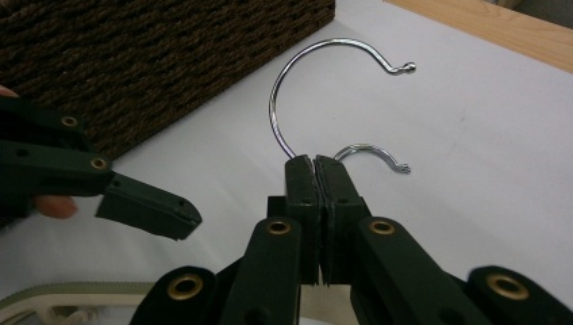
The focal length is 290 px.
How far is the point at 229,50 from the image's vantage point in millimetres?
246

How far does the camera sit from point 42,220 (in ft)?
0.71

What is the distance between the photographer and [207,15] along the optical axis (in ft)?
0.70

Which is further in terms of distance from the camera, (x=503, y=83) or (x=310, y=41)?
(x=310, y=41)

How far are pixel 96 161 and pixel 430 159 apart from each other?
0.20 metres

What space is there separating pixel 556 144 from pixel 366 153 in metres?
0.13

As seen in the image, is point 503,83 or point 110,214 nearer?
point 110,214

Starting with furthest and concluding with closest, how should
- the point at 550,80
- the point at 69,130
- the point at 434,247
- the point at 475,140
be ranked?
the point at 550,80
the point at 475,140
the point at 434,247
the point at 69,130

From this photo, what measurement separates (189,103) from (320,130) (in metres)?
0.11

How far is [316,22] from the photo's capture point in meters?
0.29

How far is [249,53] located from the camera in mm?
260

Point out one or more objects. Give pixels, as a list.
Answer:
- large wire hook [285,71]

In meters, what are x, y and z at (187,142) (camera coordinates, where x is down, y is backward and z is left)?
(-0.016, -0.244, 0.082)

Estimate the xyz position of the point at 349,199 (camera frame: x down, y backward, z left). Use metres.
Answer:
(0.010, -0.082, -0.018)

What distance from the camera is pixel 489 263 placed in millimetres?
167

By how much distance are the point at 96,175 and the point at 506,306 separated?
13.0 centimetres

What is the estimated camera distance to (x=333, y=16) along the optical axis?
307mm

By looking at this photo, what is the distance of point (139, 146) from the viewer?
247mm
